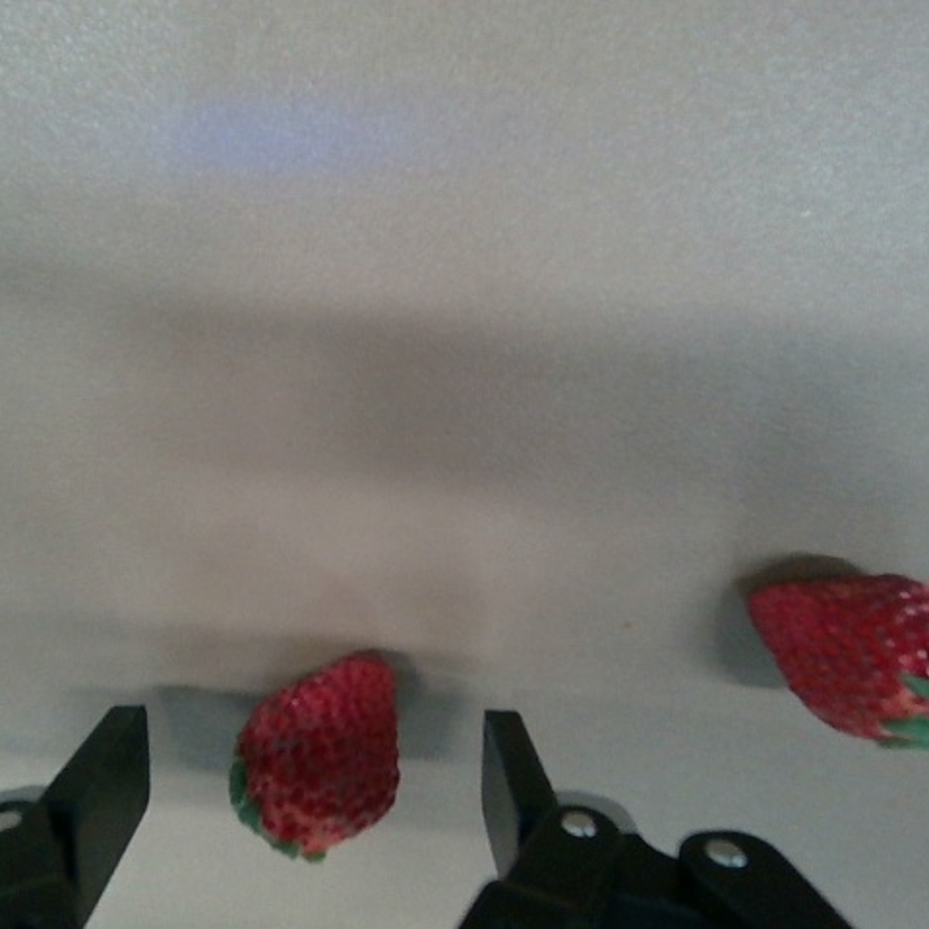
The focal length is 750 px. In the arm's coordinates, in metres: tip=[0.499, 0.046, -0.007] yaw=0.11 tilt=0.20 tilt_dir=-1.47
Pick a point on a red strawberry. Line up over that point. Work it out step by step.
Red strawberry: pixel (316, 775)
Where the gripper would land: (321, 740)
Offset right in the image ≈ 0.001 m
Offset up in the image ≈ 0.015 m, ignoring height (the point only appears below the landing spot because of the viewpoint)
Image right, in the arm's axes = (cos(yaw), sin(yaw)) = (cos(0.11), sin(0.11)) = (0.994, 0.110)
Image up, in the arm's axes = (-sin(yaw), cos(yaw)) = (-0.110, 0.994)
Move = offset right × image right + offset up × image up = 0.001 × (0.994, 0.110) + 0.015 × (-0.110, 0.994) = (-0.001, 0.015) m
New position = tip + move = (0.499, 0.046) + (-0.001, 0.015) = (0.498, 0.061) m
Distance to move = √((-0.001)² + 0.015²) = 0.015 m
Lined up to begin with (within 0.02 m)? 0.015 < 0.02, so yes
